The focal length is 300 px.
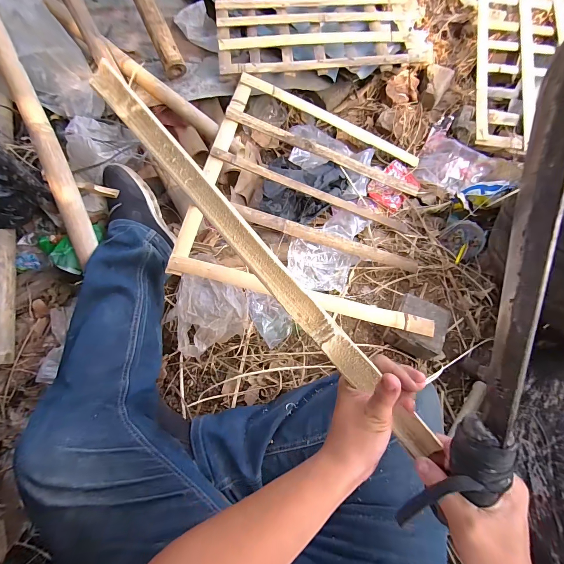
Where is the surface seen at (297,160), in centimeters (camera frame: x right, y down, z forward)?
(4.3, -34.0, 85.1)

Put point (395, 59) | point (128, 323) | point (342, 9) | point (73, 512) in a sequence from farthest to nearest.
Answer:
point (342, 9) → point (395, 59) → point (128, 323) → point (73, 512)

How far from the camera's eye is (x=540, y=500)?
43.5 cm

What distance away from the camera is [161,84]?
0.747m

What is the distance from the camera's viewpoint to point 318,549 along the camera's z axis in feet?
1.323

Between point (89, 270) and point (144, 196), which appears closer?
point (89, 270)

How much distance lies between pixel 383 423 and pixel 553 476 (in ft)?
1.169

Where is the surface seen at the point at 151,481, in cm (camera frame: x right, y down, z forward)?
(-17.7, 26.9, 41.1)

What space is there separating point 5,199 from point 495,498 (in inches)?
35.35

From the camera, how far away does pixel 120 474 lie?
397 mm

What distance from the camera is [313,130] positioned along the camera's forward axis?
887 mm

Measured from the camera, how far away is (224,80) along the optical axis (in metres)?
0.801

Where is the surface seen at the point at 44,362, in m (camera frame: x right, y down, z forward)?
(-0.464, 0.157, 0.595)

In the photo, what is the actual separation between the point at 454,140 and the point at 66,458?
110.2cm

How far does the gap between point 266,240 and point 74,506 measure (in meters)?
0.555

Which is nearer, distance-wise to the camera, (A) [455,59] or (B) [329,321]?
(B) [329,321]

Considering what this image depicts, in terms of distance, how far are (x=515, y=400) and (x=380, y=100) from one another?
95.3 cm

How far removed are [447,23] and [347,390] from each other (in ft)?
3.996

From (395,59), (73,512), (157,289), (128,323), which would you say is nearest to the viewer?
(73,512)

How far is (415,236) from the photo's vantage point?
767mm

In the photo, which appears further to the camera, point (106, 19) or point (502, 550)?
point (106, 19)

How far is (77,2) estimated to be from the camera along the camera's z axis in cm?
71.6

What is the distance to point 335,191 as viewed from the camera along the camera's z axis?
0.780m
